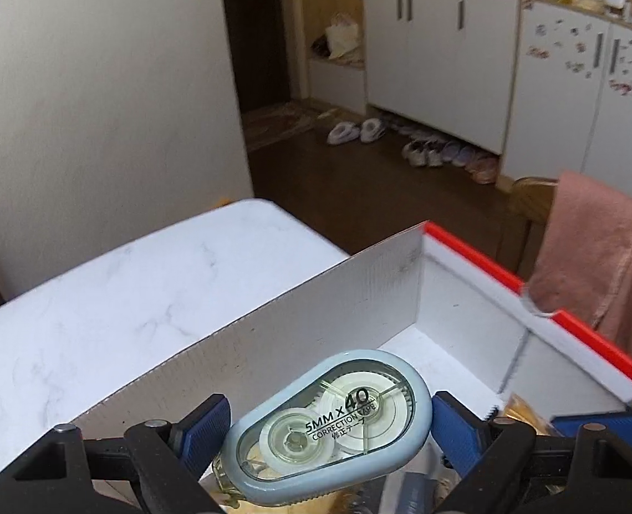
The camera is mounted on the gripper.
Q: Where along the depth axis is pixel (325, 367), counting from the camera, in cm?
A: 15.1
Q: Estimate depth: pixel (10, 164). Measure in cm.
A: 86.0
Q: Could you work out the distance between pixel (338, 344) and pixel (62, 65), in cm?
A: 102.5
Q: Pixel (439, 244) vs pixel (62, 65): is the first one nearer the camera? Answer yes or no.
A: yes
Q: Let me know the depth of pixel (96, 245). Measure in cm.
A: 113.4
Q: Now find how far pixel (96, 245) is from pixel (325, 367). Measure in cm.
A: 119.0
